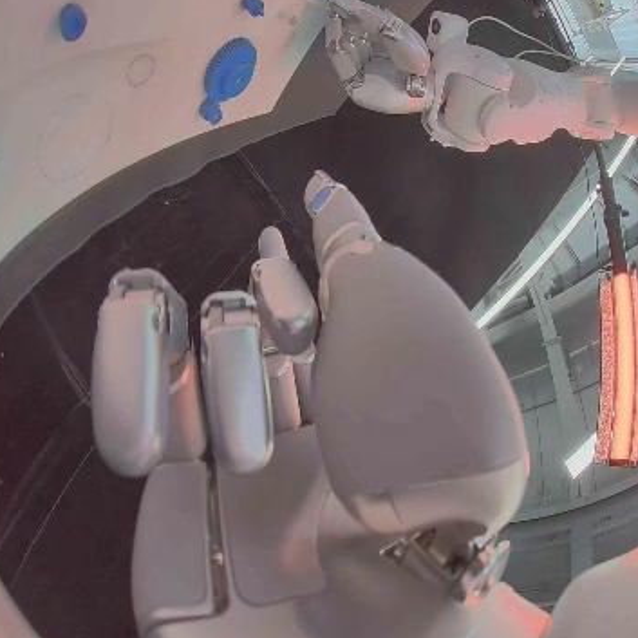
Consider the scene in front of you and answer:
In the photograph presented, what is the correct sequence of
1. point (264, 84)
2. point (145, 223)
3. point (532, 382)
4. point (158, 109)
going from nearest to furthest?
point (158, 109) < point (264, 84) < point (145, 223) < point (532, 382)

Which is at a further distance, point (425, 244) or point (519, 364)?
point (519, 364)

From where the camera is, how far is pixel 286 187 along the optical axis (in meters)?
0.882

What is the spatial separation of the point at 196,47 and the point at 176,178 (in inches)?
6.62

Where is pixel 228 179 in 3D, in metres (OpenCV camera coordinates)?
(-0.314, -0.367, 0.739)

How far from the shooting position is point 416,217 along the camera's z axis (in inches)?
40.11

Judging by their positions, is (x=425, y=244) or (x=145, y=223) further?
(x=425, y=244)

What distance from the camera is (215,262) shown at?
0.748 meters

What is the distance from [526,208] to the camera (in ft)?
3.059

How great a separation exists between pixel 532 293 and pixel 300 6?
123.70 inches

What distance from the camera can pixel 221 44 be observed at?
155 millimetres

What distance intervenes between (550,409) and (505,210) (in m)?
2.296

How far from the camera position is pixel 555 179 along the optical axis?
844 mm

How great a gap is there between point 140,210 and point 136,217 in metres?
0.019

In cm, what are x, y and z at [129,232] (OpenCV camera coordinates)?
(-54.7, -17.7, 56.1)

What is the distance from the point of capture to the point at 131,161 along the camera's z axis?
0.178 metres

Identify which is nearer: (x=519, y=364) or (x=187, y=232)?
(x=187, y=232)

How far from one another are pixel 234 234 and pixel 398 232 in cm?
71.8

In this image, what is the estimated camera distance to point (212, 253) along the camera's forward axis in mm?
737

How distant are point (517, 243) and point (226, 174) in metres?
1.428

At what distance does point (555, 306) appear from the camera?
2.107 meters

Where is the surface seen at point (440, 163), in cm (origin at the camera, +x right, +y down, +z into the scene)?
(53.4, -54.4, 89.6)

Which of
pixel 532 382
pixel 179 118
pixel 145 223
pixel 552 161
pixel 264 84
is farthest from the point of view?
pixel 532 382
